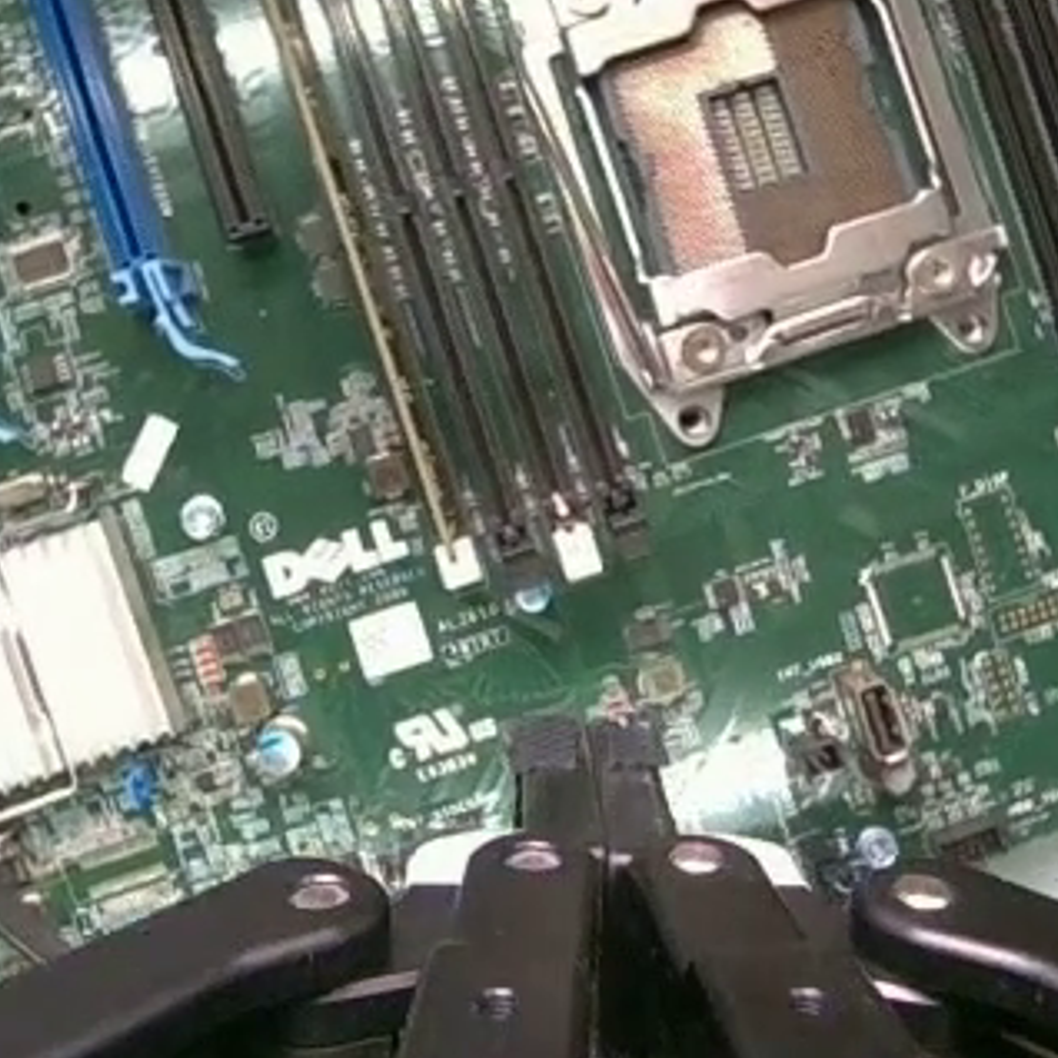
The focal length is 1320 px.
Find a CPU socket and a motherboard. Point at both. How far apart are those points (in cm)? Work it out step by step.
CPU socket: pixel (740, 91), depth: about 24.8 cm
Motherboard: pixel (474, 201), depth: about 24.5 cm
Offset across the image: about 5.4 cm
Depth offset = 24.8 - 24.5 = 0.3 cm
Total distance = sqrt(offset across the image^2 + depth offset^2) = sqrt(5.4^2 + 0.3^2) = 5.4 cm
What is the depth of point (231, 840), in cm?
24.3
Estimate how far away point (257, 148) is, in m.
0.246
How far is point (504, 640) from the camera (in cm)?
24.6
